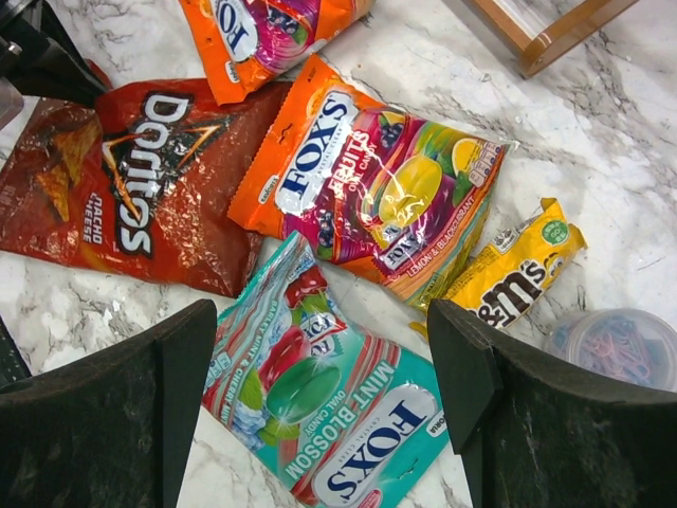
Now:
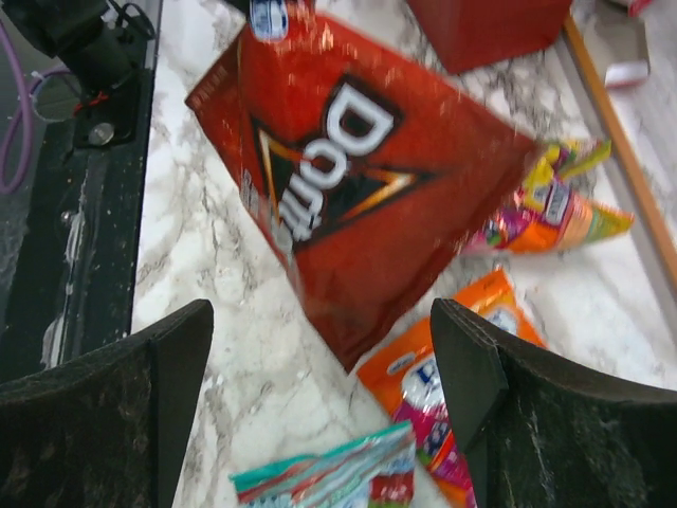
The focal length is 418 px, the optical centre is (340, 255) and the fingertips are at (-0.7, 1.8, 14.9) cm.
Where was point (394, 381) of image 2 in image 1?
[268, 205]
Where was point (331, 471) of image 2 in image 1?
[252, 312]
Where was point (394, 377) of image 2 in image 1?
[267, 202]
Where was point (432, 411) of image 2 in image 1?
[311, 209]
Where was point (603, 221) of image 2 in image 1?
out of view
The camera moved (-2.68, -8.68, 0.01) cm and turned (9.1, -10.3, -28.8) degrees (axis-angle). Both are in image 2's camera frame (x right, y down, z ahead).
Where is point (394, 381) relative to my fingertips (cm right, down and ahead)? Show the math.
Same point in image 1: (268, 205)
Lens distortion: small
Corrected for the turn = (268, 205) rotated by (-9.1, 10.3, 28.8) degrees = (357, 260)
Parallax in y = 260 - 381 = -121 px
Pixels from centre = 260 - 255 = 5 px
Depth = (focal length × move down - pixels from centre × move ahead) / parallax = (418 × (-8.68) - 5 × 0.01) / (-121) = (-3628.24 - 0.05) / (-121) = -3628.29 / (-121) = 30.0 cm
Right of the camera = (x - centre x) × depth / focal length = (394 - 340) × 30.0 / 418 = 3.9 cm
Down from the camera = (y - centre y) × depth / focal length = (381 - 255) × 30.0 / 418 = 9.0 cm
From the fingertips = (right, down, depth) - fingertips = (3.9, 9.0, 30.0) - (-0.7, 1.8, 14.9) = (4.6, 7.2, 15.1) cm
If I closed now, would that point be between the fingertips? no
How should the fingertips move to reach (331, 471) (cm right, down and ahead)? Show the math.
Same point in image 1: (252, 312)
Lens distortion: small
Corrected for the turn = (252, 312) rotated by (-9.1, 10.3, 28.8) degrees = (291, 345)
Parallax in y = 345 - 471 = -126 px
Pixels from centre = 345 - 255 = 90 px
Depth = (focal length × move down - pixels from centre × move ahead) / parallax = (418 × (-8.68) - 90 × 0.01) / (-126) = (-3628.24 - 0.9) / (-126) = -3629.14 / (-126) = 28.8 cm
Right of the camera = (x - centre x) × depth / focal length = (331 - 340) × 28.8 / 418 = -0.6 cm
Down from the camera = (y - centre y) × depth / focal length = (471 - 255) × 28.8 / 418 = 14.9 cm
From the fingertips = (right, down, depth) - fingertips = (-0.6, 14.9, 28.8) - (-0.7, 1.8, 14.9) = (0.1, 13.1, 13.9) cm
If I closed now, would that point be between the fingertips? no
